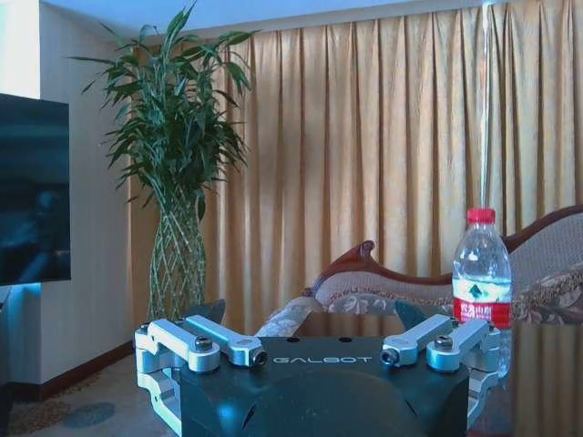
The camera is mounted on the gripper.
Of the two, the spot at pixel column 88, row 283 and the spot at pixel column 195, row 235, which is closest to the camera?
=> spot at pixel column 195, row 235
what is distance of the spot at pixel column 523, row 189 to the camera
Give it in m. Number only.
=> 2.20
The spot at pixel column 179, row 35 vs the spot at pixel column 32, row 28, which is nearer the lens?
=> spot at pixel column 32, row 28
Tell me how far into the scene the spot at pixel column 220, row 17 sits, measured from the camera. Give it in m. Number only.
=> 2.23
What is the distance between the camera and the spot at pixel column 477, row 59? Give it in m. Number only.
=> 2.22
